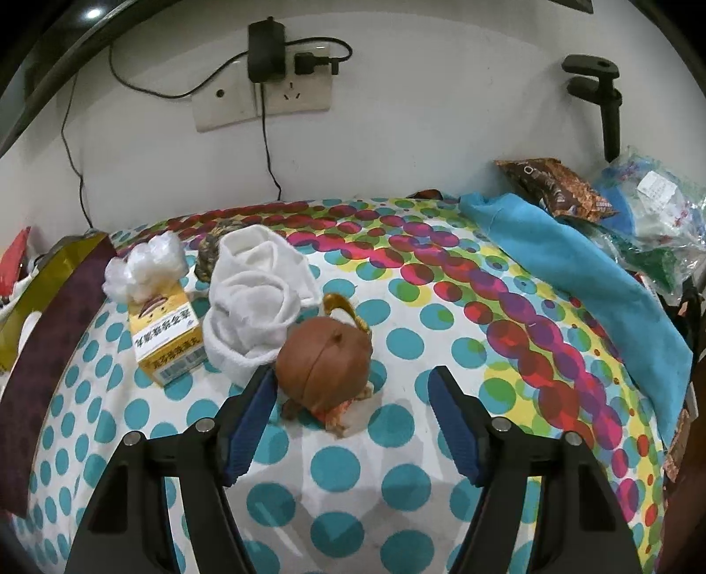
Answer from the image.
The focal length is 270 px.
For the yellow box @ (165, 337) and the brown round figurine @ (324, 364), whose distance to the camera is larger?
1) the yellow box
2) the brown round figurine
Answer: 1) the yellow box
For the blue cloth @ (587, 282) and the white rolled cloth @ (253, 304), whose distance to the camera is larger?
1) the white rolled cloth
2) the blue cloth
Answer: 2) the blue cloth
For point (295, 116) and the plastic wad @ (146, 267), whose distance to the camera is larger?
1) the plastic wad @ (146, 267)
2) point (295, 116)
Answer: 2) point (295, 116)
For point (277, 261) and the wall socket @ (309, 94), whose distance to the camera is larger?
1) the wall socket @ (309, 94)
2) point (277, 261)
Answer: 1) the wall socket @ (309, 94)
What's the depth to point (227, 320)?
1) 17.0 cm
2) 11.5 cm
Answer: 2) 11.5 cm
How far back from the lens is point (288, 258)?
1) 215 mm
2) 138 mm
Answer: 2) 138 mm
